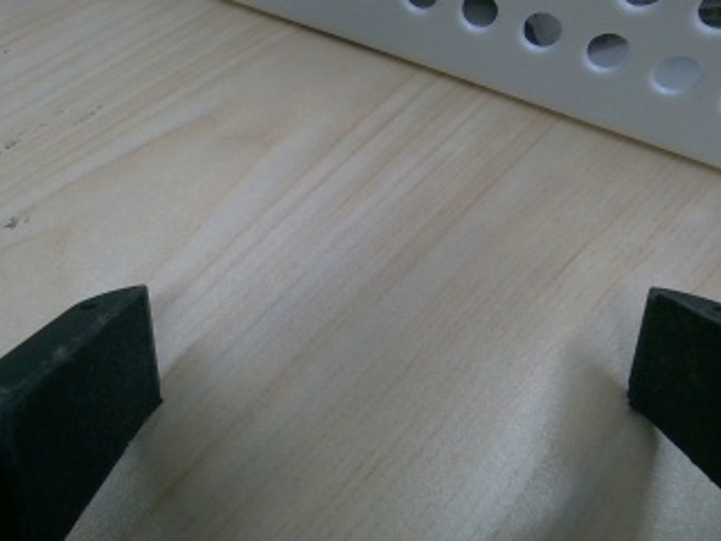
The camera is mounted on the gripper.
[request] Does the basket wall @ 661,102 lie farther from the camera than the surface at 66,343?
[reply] yes
